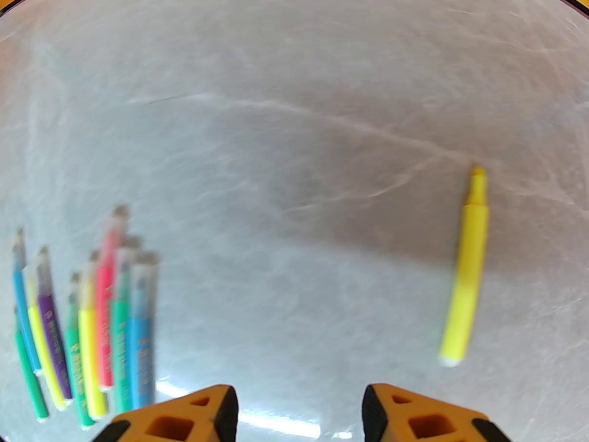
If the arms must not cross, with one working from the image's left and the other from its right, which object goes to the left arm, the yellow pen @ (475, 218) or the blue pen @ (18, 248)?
the blue pen

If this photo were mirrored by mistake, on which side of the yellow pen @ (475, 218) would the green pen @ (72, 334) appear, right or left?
right

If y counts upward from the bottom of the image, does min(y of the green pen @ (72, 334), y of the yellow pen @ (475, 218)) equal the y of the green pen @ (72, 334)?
yes

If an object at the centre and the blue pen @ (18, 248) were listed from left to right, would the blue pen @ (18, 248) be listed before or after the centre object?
before

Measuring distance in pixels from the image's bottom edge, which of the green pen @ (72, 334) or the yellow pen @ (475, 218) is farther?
the yellow pen

